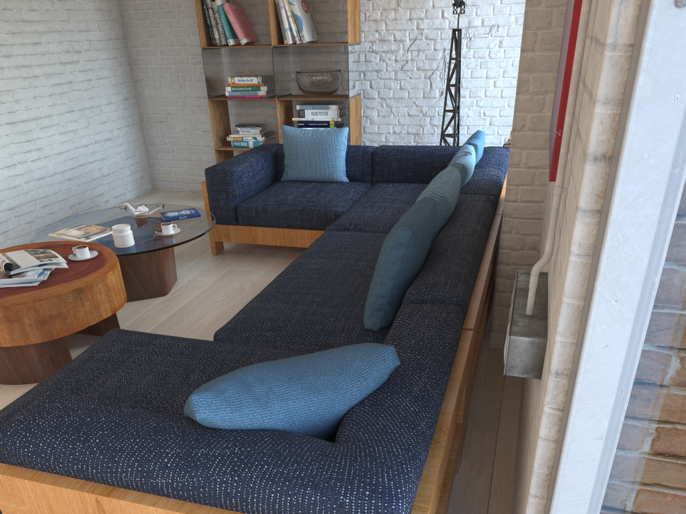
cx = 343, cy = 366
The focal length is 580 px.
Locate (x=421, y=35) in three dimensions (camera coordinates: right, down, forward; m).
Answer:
(0.65, -2.73, 4.83)

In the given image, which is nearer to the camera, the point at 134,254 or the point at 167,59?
the point at 134,254

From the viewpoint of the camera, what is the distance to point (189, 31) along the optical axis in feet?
17.6

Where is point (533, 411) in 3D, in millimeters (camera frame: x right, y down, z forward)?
(459, 111, 1407)

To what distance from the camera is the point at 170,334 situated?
3.24m

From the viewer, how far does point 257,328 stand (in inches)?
92.1

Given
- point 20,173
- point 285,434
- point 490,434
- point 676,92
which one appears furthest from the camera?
point 20,173

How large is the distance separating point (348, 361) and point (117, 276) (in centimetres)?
189

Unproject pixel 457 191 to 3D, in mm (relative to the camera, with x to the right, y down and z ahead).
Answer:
(564, -860, 2884)

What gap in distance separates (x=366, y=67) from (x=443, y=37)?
27.2 inches

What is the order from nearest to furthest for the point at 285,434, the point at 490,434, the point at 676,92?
the point at 676,92 < the point at 285,434 < the point at 490,434

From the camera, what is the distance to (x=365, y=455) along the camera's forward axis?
126 centimetres

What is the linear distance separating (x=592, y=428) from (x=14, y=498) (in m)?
1.33

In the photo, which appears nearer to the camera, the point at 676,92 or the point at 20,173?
the point at 676,92

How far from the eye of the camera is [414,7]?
4.75 meters

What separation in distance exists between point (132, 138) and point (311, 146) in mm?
2429

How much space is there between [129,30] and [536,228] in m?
4.82

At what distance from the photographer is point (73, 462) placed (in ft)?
4.41

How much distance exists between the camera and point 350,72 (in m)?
4.79

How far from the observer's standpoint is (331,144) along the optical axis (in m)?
4.35

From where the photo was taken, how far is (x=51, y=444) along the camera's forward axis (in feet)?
4.46

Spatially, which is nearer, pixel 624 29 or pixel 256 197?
pixel 624 29

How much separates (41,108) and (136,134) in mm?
1240
